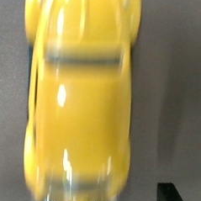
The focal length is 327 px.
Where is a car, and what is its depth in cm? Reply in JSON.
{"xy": [81, 87], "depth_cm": 11.8}
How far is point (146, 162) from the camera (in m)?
0.162
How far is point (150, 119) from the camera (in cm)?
15.9
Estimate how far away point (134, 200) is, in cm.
16.4
